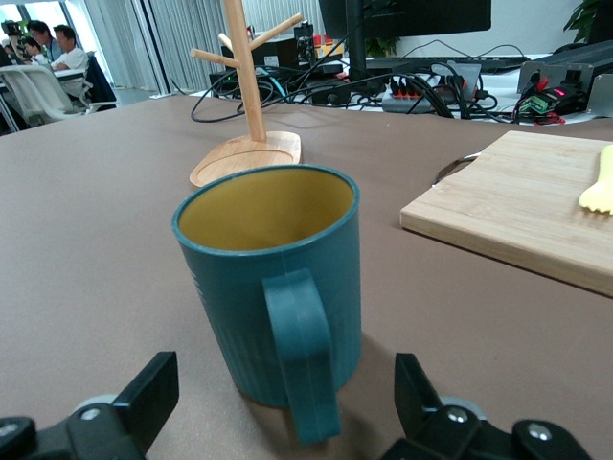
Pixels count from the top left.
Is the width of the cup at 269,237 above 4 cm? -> Yes
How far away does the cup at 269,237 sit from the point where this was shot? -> 21.3 cm
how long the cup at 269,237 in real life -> 11.9 cm
